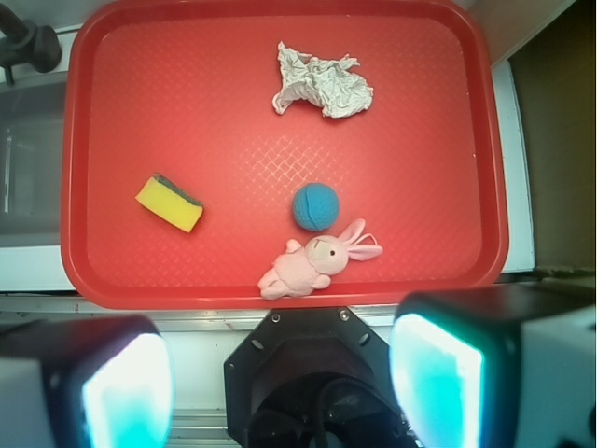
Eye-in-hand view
If I'm looking through this camera, how far away is the point at (407, 31)? Answer in a sentence.

The distance between the camera and the point at (407, 31) comes out to 0.297 meters.

For this image, determine the depth of the green sponge at (169, 203). Use a full sentence.

The camera is separated from the green sponge at (169, 203) by 0.256 meters.

What distance separates the point at (159, 96) from the green sponge at (169, 203)? Use a full sentence.

The direct distance between the point at (159, 96) and the green sponge at (169, 203) works out to 0.115 meters.

Where along the depth axis is the point at (159, 96), counting from the camera? Use a full sentence.

Measured from the camera, the point at (159, 96) is 0.291 meters away.

Along the viewing direction, how far away is the point at (427, 253)? Use a full sentence.

The z-distance from the camera to the point at (427, 253) is 0.284 meters.

Measure how far the point at (395, 247) and the point at (53, 231) are from each other. Use a full sentence.

Measured in 3D, the distance from the point at (395, 247) to the point at (53, 231) is 0.331 meters.

When you look at this photo, can you tell me which of the two, the point at (53, 231) or the point at (581, 193), is positioned farther away from the camera that took it? Use a full sentence.

Given the point at (53, 231) and the point at (581, 193), the farther one from the lens is the point at (53, 231).

